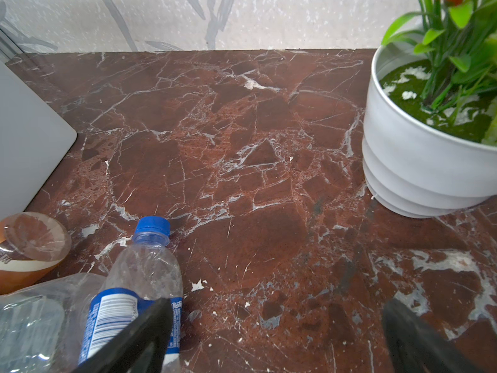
**Going by the picture, should the blue-capped bottle at (144, 277) be shifted left or right to make it less off-centre?**
right

**From the camera's view, a person staring at the blue-capped bottle at (144, 277) hears 'look at the white flowerpot at (432, 173)'. Which way do they turn, left or right?**
right

**Which of the white flowerpot at (432, 173) or the blue-capped bottle at (144, 277) has the larger y coordinate if y increases downward in the image?**
the blue-capped bottle

